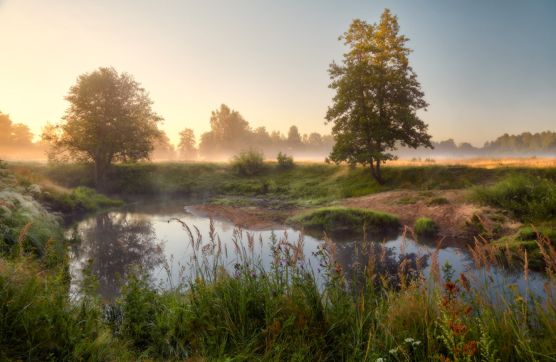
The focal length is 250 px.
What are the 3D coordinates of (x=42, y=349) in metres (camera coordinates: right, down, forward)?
(-2.70, 1.93, 2.83)

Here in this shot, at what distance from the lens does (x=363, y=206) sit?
16.3 metres

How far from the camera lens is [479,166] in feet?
61.6

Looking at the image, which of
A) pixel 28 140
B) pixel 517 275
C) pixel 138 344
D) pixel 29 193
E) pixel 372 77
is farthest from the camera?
pixel 28 140

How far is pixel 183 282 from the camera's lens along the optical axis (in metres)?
5.45

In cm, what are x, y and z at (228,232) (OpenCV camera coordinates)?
(-244, 254, 1218)

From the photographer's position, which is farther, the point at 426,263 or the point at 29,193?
the point at 29,193

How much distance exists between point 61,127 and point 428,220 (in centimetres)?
3109

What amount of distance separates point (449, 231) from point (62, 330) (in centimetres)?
1376

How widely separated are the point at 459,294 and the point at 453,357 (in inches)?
36.3

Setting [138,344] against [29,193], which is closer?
[138,344]

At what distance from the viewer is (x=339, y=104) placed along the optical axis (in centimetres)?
1956

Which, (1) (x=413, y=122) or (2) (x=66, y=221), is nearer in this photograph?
(2) (x=66, y=221)

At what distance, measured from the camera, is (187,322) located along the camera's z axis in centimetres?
367

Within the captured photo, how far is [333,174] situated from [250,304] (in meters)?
23.2

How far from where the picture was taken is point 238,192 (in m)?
26.6

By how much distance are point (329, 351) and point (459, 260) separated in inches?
294

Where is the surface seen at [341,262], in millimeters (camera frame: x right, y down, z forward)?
(2165, 2756, 8375)

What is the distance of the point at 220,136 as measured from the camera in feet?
220

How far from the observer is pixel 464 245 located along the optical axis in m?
10.0

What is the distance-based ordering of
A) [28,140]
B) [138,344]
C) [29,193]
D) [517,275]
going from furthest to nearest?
[28,140]
[29,193]
[517,275]
[138,344]

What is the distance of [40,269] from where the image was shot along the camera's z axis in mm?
5605

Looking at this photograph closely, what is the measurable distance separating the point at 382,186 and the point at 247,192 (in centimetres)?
1333
